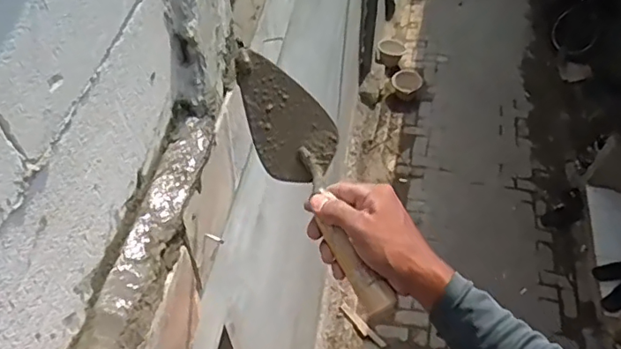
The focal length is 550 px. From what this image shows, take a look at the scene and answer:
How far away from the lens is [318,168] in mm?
588

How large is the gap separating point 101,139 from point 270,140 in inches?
7.17

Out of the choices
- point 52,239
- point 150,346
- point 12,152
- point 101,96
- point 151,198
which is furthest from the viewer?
point 151,198

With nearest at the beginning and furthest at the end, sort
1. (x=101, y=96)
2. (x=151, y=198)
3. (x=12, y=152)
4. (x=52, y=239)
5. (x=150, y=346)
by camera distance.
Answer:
(x=12, y=152)
(x=52, y=239)
(x=101, y=96)
(x=150, y=346)
(x=151, y=198)

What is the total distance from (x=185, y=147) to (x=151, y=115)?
0.07 m

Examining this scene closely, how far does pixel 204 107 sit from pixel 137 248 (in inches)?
8.09

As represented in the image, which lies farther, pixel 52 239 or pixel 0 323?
pixel 52 239

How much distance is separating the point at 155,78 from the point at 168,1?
0.274 ft

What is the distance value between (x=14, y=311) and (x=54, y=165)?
0.11 m

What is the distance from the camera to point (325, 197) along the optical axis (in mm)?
530

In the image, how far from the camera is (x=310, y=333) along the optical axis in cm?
271.3

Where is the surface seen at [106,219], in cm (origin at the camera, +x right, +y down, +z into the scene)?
(-19.1, 4.3, 51.2)

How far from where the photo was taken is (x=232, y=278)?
36.56 inches

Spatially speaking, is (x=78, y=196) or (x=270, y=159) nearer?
(x=78, y=196)

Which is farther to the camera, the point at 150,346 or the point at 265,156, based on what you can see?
the point at 265,156

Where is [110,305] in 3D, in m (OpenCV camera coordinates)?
(-0.189, 0.124, 0.517)

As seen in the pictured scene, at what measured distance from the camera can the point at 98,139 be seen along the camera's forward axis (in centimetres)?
48.0

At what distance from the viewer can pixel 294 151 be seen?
59.8 centimetres

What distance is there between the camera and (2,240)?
1.209ft

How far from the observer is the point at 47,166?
406 mm

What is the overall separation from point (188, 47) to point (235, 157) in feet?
0.69

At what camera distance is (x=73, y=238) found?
1.511ft

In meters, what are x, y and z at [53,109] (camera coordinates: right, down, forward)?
(-0.190, -0.048, 0.405)
